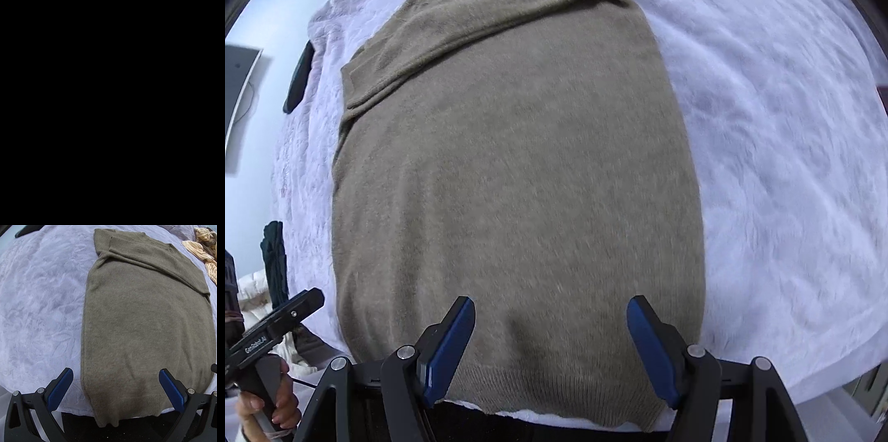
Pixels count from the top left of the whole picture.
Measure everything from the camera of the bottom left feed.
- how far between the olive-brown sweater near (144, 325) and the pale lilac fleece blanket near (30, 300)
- approx. 24.6 cm
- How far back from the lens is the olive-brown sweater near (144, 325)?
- approx. 18.8 cm
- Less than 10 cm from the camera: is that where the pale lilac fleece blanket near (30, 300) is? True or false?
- false
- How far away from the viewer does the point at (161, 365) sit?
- approx. 17.0 cm
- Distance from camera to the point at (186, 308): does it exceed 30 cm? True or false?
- false
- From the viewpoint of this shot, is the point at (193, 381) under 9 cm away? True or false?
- false
